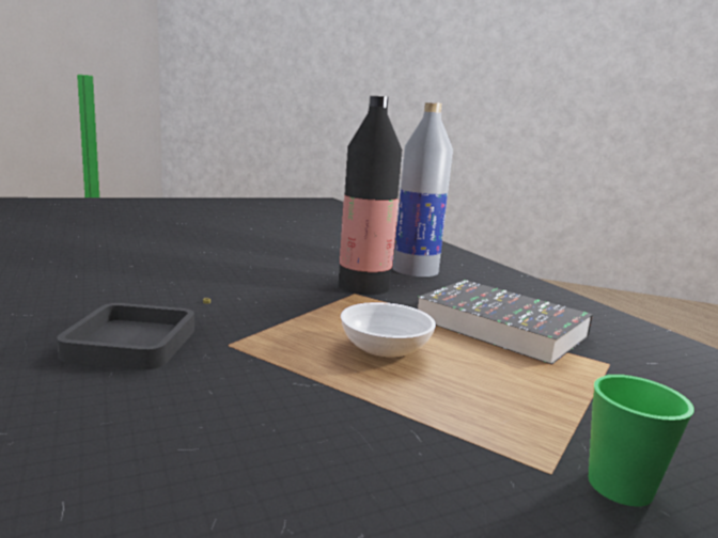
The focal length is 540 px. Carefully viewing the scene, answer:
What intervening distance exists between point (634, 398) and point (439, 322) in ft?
1.09

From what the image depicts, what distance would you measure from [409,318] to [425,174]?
34.6 centimetres

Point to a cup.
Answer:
[634, 437]

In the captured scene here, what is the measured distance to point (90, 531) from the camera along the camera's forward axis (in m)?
0.35

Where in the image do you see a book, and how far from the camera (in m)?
[508,319], 0.717 m

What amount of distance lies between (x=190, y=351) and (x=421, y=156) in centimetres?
53.8

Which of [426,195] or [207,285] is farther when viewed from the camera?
[426,195]

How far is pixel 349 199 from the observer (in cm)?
85.6

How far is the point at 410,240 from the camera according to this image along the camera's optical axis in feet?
3.28

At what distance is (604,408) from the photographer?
42.0 cm

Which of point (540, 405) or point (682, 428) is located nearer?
point (682, 428)

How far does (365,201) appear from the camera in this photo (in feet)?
2.76

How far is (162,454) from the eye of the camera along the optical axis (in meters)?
0.44

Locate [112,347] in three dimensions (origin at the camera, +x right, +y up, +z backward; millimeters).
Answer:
(-263, -84, -571)

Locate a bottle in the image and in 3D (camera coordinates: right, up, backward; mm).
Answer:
(423, 196), at (116, 129, -973)

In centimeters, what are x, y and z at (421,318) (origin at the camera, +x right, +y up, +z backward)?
(8.0, -6.4, -69.9)

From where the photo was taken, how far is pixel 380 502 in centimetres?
40.6

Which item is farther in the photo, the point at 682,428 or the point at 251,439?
the point at 251,439

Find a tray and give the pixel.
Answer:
(126, 331)

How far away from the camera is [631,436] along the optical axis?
407 millimetres

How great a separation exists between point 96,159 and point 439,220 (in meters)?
1.38
